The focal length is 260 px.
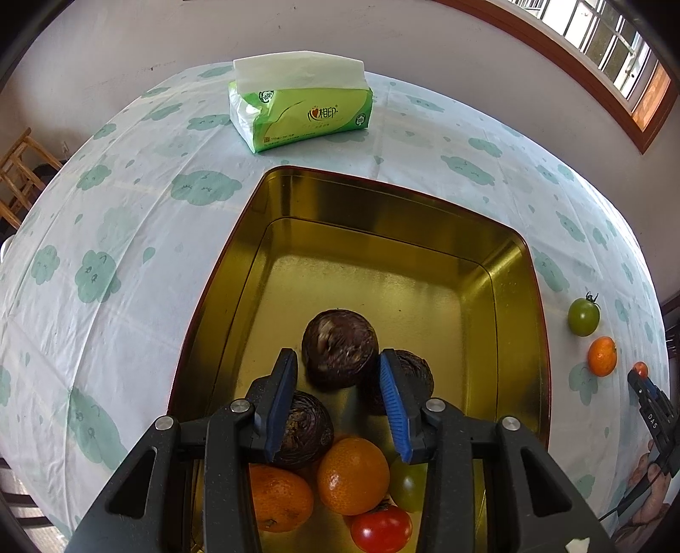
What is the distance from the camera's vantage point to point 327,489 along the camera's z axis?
90mm

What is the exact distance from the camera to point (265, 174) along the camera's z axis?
13.3 centimetres

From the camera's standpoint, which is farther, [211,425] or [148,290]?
[148,290]

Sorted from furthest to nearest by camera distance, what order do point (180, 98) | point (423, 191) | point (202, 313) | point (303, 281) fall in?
point (180, 98), point (423, 191), point (303, 281), point (202, 313)

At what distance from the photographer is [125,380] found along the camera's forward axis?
116 mm

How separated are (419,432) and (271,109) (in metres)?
0.246

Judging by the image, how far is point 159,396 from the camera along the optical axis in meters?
0.118

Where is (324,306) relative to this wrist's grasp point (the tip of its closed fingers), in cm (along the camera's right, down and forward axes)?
(-0.8, -2.4, 2.7)

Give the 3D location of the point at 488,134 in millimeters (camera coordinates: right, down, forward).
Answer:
(251, -257, 326)

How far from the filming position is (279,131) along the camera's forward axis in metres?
0.203

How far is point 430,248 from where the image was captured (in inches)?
7.08

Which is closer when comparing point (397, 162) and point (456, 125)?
point (397, 162)

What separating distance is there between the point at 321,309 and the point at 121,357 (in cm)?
13.8

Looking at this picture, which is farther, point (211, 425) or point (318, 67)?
point (318, 67)

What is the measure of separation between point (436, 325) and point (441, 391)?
0.141 feet

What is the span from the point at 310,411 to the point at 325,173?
0.413 feet

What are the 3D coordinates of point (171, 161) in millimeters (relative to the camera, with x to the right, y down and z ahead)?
(-170, -130, 204)

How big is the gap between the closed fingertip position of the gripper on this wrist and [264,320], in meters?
0.049

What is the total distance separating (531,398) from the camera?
0.109 m

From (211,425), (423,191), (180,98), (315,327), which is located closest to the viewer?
(211,425)

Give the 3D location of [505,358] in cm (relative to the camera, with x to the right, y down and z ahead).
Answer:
(11.3, 4.7, 14.7)

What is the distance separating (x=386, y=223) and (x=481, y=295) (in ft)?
0.295

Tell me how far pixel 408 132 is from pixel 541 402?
307 mm

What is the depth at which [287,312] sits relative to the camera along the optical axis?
152 millimetres

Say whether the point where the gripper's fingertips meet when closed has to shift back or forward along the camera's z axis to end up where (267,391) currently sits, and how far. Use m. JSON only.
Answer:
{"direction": "back", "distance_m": 0.046}

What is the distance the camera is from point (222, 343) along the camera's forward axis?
0.433ft

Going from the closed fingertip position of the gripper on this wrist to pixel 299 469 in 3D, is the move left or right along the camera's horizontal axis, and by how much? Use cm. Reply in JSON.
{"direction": "left", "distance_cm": 1.8}
